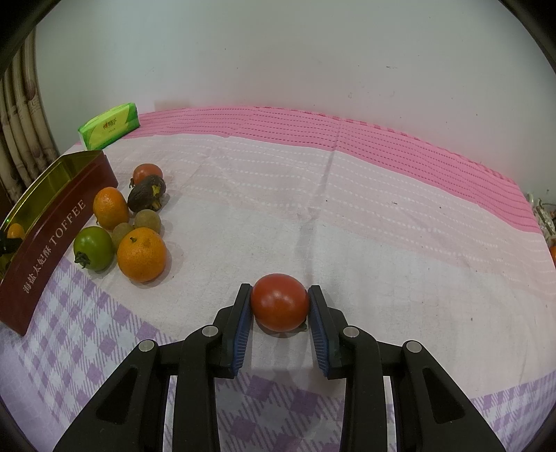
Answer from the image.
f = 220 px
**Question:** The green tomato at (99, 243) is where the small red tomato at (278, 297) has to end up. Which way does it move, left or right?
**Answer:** left

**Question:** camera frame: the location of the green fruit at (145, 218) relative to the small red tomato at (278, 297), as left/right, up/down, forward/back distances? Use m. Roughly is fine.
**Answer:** left: 0.10 metres, up: 0.04 metres, forward: 0.04 metres

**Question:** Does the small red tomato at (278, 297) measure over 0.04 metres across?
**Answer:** no

